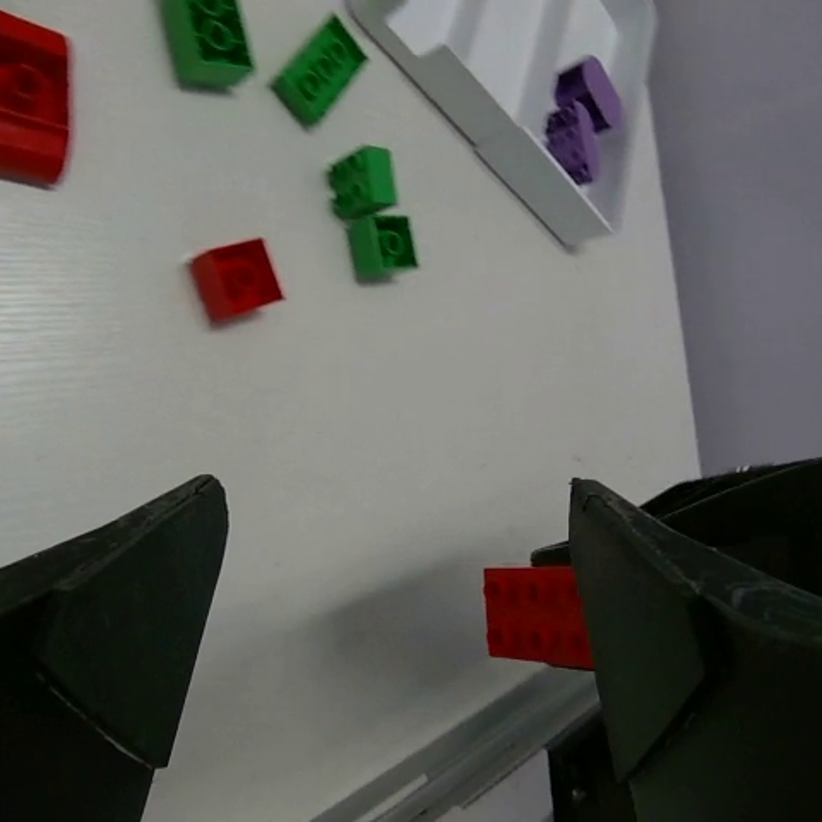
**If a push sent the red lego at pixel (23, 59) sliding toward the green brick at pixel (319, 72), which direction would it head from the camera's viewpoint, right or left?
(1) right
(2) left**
(1) right

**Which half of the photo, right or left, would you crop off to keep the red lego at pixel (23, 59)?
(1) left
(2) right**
(2) right

